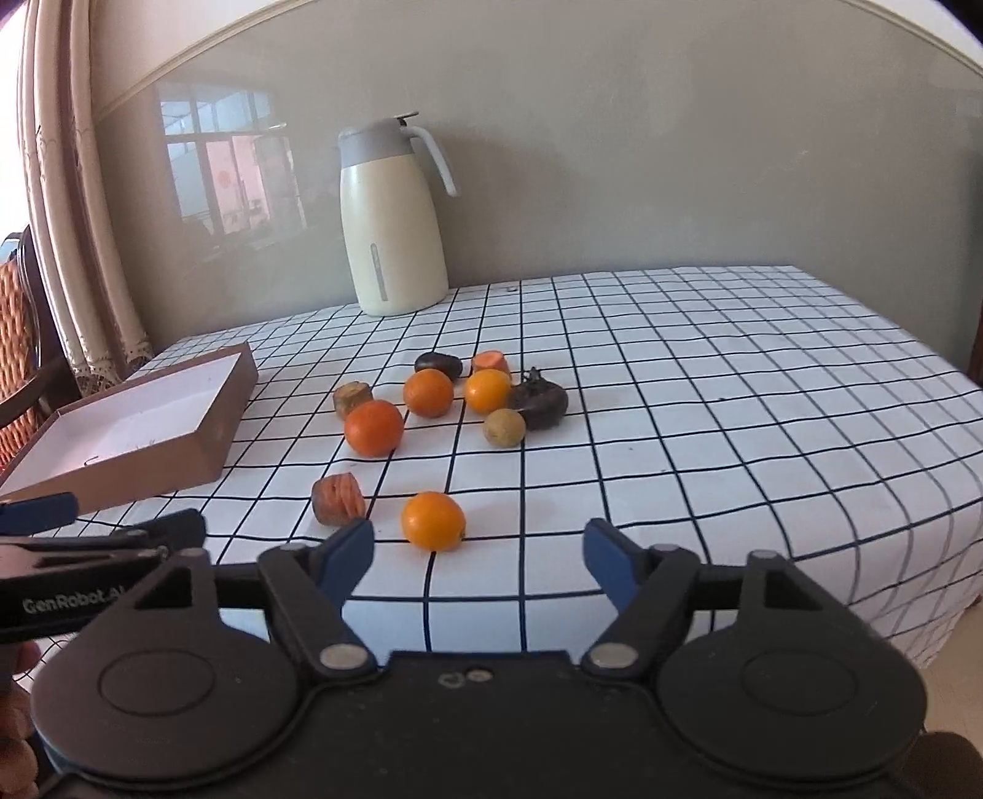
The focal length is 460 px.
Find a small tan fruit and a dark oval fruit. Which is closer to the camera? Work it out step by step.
Small tan fruit: pixel (503, 428), depth ≈ 29.7 cm
Dark oval fruit: pixel (448, 364), depth ≈ 38.6 cm
Comparison: 29.7 < 38.6
Closer to the camera: small tan fruit
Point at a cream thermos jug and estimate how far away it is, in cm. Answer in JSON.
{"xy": [391, 228], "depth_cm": 54.0}
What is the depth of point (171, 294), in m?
0.720
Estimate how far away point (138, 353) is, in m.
0.716
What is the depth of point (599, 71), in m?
0.506
